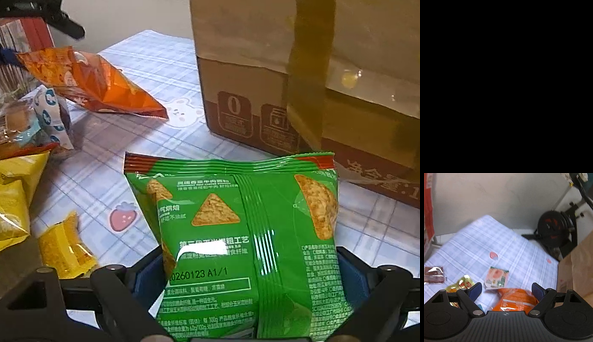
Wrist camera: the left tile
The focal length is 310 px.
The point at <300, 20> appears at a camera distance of 0.192 m.
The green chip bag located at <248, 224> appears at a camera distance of 0.120 m.
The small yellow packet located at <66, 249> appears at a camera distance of 0.236 m.
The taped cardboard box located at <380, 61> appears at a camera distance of 0.173 m.
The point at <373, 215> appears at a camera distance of 0.228 m.
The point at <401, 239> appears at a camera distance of 0.208 m.
